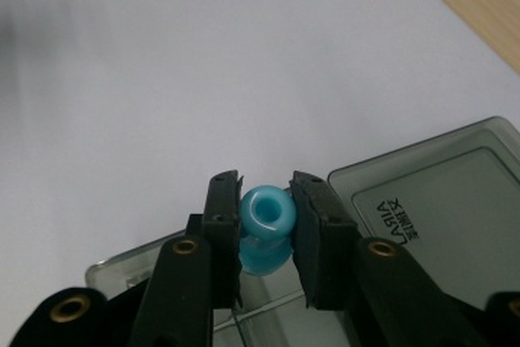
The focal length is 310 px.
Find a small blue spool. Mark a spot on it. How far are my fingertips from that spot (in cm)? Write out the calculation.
Where the fingertips would meet: pixel (258, 197), depth ≈ 11.2 cm
Small blue spool: pixel (266, 204), depth ≈ 9.7 cm
Ahead = object depth - fingertip depth = 9.7 - 11.2 = -1.5 cm
Right of the fingertips ≈ 0.1 cm
Down from the fingertips ≈ 0.1 cm
Total distance = sqrt(ahead^2 + right^2 + down^2) = sqrt((-1.5)^2 + 0.1^2 + 0.1^2) = 1.5 cm
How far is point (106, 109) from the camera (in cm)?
25.1
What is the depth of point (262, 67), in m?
0.26
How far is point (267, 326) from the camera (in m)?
0.18
